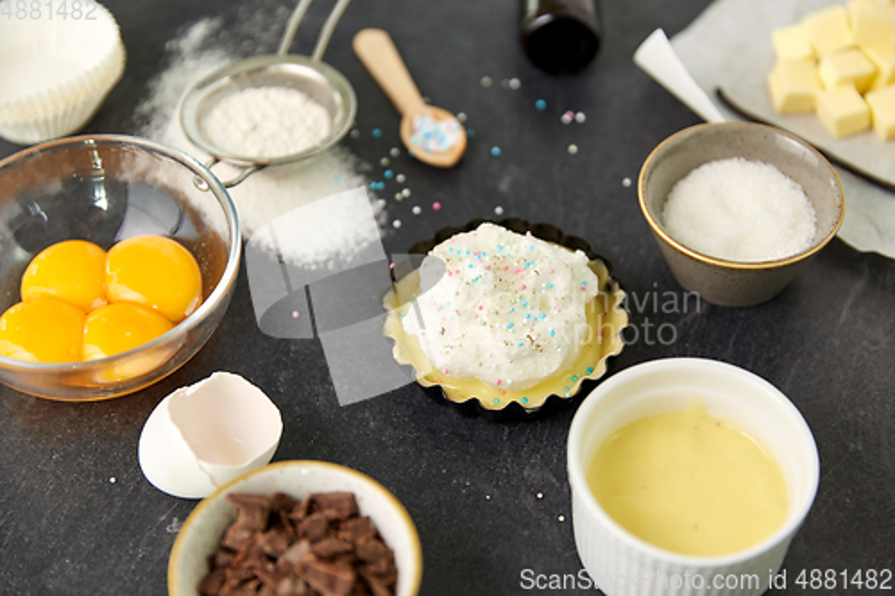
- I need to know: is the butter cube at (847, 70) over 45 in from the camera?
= no
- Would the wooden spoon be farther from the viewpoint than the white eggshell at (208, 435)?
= yes
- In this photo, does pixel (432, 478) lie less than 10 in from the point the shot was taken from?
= no
